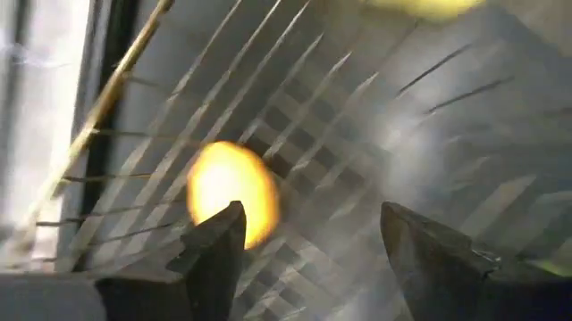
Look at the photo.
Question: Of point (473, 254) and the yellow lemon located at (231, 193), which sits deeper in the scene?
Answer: yellow lemon located at (231, 193)

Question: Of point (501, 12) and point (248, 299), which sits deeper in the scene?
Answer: point (248, 299)

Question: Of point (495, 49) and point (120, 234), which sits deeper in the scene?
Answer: point (120, 234)

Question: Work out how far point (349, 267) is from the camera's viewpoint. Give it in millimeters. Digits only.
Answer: 241

